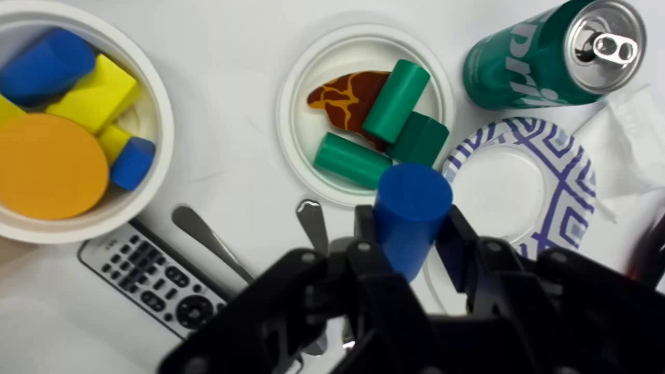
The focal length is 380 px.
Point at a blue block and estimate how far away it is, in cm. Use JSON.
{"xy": [412, 195], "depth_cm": 15.1}
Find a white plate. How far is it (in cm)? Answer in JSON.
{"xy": [301, 124], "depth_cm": 32.3}
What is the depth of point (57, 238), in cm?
26.1
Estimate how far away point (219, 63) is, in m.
0.308
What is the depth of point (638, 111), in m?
0.349
